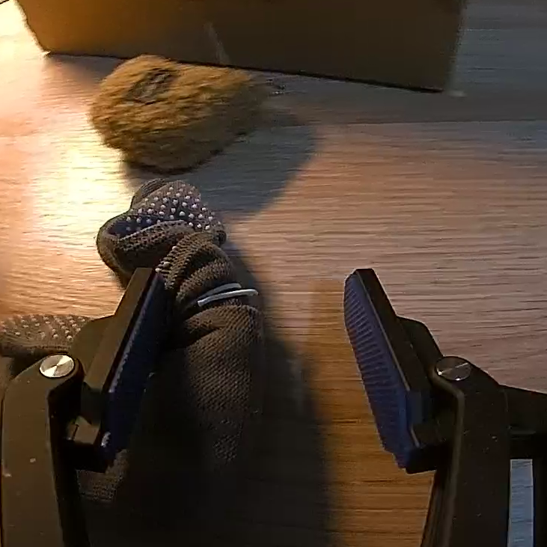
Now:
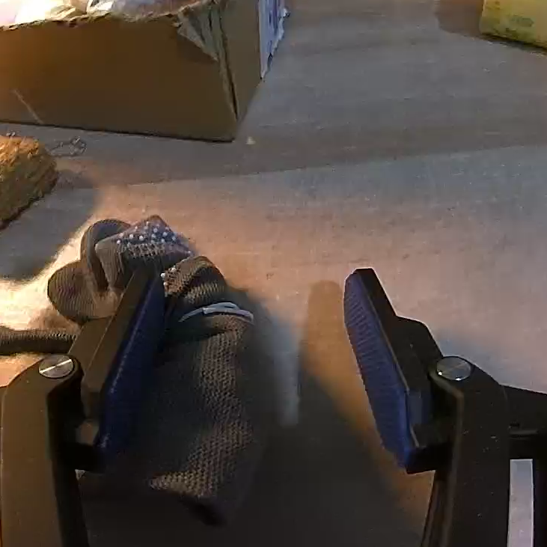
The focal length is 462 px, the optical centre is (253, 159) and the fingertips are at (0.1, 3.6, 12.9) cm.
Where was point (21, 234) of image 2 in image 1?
[231, 167]
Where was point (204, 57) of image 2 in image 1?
[452, 6]
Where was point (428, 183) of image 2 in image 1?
out of view
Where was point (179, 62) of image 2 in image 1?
[427, 8]
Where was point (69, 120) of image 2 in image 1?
[260, 61]
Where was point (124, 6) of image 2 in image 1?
out of view
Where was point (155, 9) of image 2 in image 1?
out of view
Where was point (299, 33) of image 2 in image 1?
[473, 7]
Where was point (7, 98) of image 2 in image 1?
[192, 32]
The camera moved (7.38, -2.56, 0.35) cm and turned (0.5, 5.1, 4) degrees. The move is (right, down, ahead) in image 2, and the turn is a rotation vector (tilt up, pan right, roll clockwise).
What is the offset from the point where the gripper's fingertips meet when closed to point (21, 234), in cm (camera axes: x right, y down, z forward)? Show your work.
Same point in image 1: (231, 167)
Lens distortion: too large to triangulate
Depth ≈ 17.8 cm
Right of the camera ≈ -9.9 cm
Down from the camera ≈ 3.2 cm
From the fingertips = (right, down, depth) - fingertips = (-9.9, 3.2, 17.8) - (0.1, 3.6, 12.9) = (-10.0, -0.4, 4.9) cm
Would closing now pinch that exact spot? no
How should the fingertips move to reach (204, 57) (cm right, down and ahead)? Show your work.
Same point in image 1: (452, 6)
Lens distortion: too large to triangulate
Depth ≈ 15.8 cm
Right of the camera = (x - centre x) * depth / focal length = (204 - 253) * 15.8 / 462 = -1.7 cm
Down from the camera = (y - centre y) * depth / focal length = (57 - 159) * 15.8 / 462 = -3.5 cm
From the fingertips = (right, down, depth) - fingertips = (-1.7, -3.5, 15.8) - (0.1, 3.6, 12.9) = (-1.8, -7.1, 2.9) cm
Would closing now pinch that exact spot? no
